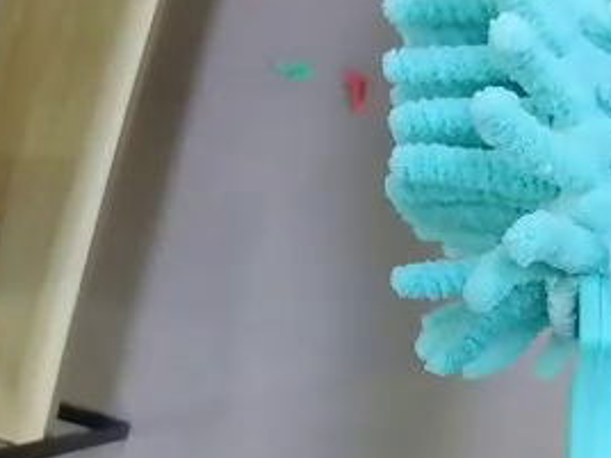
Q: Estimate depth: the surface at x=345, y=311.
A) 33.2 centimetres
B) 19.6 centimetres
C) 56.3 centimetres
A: C
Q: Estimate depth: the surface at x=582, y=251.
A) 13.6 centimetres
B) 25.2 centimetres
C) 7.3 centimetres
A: A
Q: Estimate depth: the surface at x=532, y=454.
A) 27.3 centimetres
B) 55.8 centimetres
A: B
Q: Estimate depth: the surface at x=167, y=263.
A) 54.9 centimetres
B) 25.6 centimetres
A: A
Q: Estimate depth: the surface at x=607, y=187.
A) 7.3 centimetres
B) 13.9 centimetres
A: B
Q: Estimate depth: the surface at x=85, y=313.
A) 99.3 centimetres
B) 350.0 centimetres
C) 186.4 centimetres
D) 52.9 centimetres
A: D
